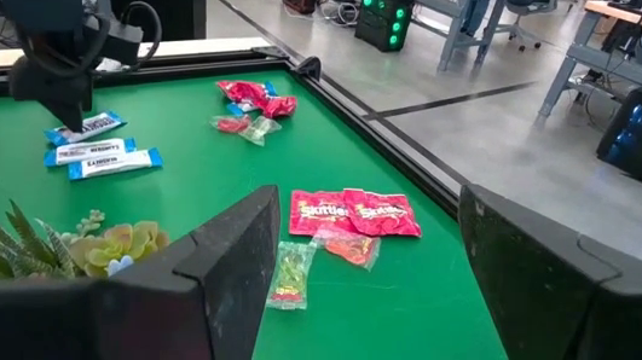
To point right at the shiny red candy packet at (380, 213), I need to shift 45 millimeters to the right and 183 millimeters down.
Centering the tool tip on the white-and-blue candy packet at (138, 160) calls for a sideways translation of 246 millimeters to the left.
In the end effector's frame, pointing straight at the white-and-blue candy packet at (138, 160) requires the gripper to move down.
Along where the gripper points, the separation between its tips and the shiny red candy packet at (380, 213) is 301 millimeters.
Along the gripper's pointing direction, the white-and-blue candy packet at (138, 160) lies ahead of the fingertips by 339 millimeters.
